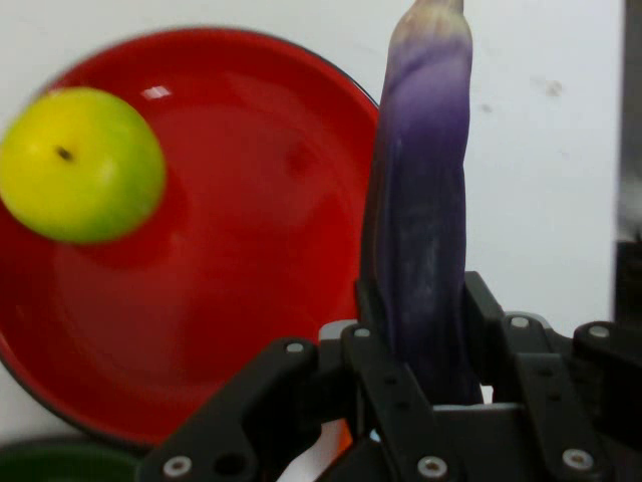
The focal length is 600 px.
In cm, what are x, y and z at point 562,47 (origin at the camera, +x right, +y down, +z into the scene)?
(15.6, -12.5, 39.8)

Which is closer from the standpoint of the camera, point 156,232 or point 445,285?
point 445,285

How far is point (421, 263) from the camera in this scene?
173 mm

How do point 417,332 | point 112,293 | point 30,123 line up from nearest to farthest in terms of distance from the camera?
point 417,332 < point 30,123 < point 112,293

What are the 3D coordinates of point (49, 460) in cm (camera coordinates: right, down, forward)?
(-13.0, 10.5, 29.3)

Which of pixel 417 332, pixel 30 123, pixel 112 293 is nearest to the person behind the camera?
pixel 417 332

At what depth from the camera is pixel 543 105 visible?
0.387 metres

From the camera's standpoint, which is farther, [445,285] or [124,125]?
[124,125]

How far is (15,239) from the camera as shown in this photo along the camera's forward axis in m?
0.341

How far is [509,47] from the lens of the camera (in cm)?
39.7

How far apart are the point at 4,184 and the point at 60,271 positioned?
66 mm

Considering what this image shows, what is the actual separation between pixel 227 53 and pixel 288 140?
0.061m

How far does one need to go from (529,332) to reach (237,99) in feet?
0.878

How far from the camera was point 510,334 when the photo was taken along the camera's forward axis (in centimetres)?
14.4

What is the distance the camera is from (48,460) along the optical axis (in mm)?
293

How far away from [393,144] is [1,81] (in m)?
0.311

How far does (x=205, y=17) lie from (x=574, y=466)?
14.54 inches

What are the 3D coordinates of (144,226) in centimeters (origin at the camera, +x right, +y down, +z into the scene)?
(-10.3, -0.8, 35.7)

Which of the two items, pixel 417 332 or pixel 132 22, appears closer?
pixel 417 332

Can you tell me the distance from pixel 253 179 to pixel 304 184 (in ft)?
0.102

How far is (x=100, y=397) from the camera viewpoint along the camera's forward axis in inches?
12.60

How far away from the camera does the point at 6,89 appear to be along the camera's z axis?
380mm

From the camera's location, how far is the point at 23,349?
315mm
